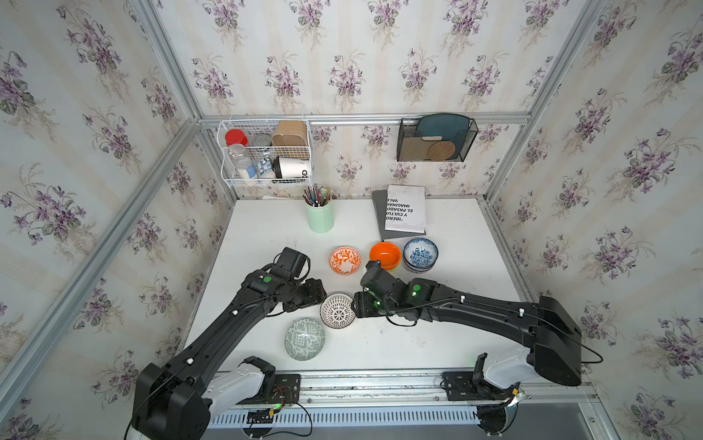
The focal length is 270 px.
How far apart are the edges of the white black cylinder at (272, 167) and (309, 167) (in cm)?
12.4
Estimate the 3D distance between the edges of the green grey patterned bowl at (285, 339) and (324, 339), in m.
0.118
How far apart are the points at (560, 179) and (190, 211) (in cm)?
126.1
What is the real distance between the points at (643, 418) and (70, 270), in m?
1.316
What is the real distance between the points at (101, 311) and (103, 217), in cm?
21.8
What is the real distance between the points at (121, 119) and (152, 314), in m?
0.530
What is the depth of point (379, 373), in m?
0.784
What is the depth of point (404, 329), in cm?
85.8
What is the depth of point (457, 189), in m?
1.259
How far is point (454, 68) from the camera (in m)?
0.871
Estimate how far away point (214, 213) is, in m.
1.120
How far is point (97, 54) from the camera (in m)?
0.606
